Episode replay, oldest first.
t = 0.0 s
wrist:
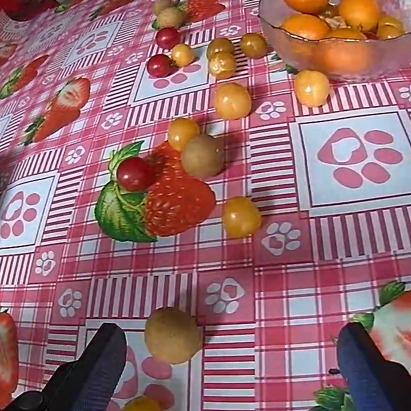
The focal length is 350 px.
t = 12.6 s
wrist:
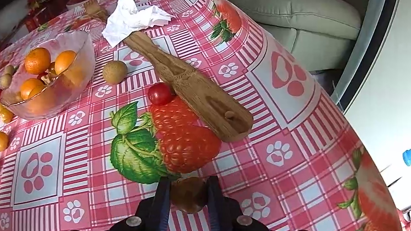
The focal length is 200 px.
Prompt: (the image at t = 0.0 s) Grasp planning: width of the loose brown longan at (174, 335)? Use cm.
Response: 2.6

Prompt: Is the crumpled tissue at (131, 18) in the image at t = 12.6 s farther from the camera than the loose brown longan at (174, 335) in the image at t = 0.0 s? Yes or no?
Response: Yes.

